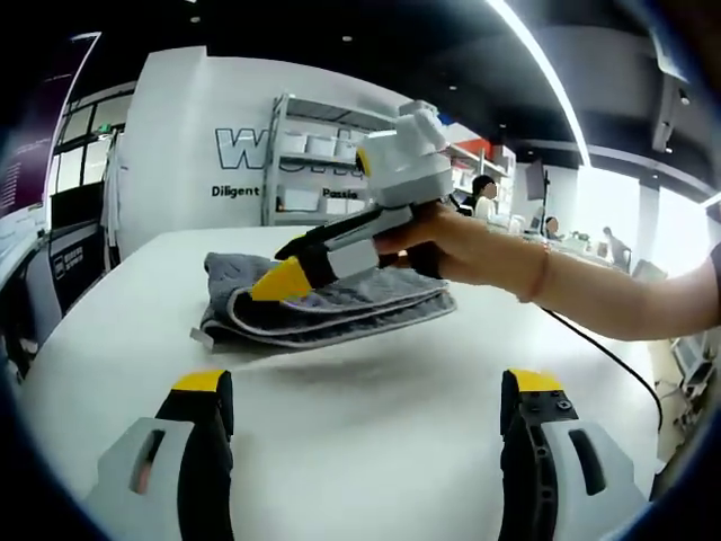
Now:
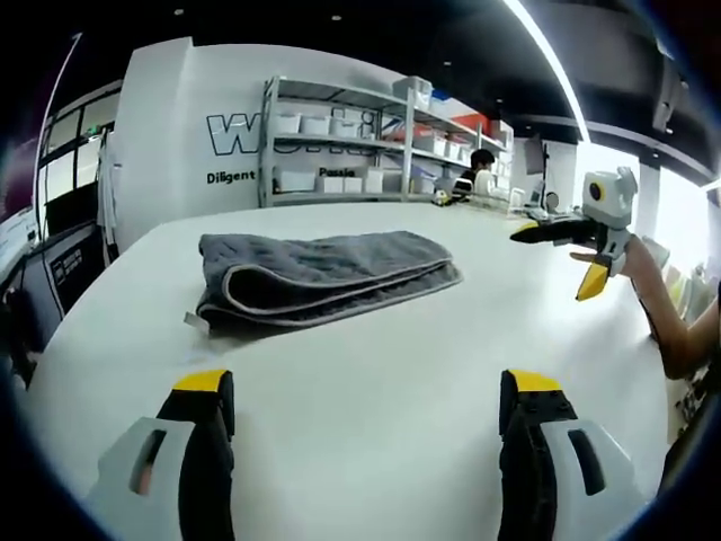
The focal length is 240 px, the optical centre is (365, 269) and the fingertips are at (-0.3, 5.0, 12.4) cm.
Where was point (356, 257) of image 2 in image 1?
[355, 284]
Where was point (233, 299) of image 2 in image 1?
[237, 318]
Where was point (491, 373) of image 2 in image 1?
[487, 395]
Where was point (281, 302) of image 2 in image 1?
[282, 324]
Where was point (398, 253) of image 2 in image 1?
[396, 281]
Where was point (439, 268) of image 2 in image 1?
[435, 297]
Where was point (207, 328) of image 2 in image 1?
[211, 343]
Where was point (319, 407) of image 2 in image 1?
[316, 424]
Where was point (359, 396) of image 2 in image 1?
[355, 415]
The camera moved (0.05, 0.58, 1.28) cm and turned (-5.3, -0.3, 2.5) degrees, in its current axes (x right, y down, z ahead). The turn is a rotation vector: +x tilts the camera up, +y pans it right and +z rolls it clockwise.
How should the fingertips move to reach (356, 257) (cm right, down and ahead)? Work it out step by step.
Same point in image 1: (355, 284)
Lens distortion: small
Corrected for the turn = (355, 284) rotated by (5.3, 0.3, -2.5) degrees = (356, 262)
Parallax in y = 262 - 257 = 5 px, too small to triangulate
Depth by eye ≈ 29.6 cm
Right of the camera = (x - centre x) · depth / focal length = (356 - 365) · 29.6 / 240 = -1.1 cm
Down from the camera = (y - centre y) · depth / focal length = (257 - 269) · 29.6 / 240 = -1.5 cm
Offset = (right, down, depth) - fingertips = (-1.1, -1.5, 29.6) - (-0.3, 5.0, 12.4) = (-0.8, -6.5, 17.2) cm
Is that point where the fingertips would close? no
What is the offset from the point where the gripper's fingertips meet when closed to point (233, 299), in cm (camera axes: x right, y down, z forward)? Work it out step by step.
Same point in image 1: (237, 318)
Lens distortion: too large to triangulate
Depth by eye ≈ 16.3 cm
Right of the camera ≈ -10.2 cm
Down from the camera ≈ 2.3 cm
Offset = (right, down, depth) - fingertips = (-10.2, 2.3, 16.3) - (-0.3, 5.0, 12.4) = (-9.9, -2.7, 3.9) cm
Is that point where the fingertips would close? no
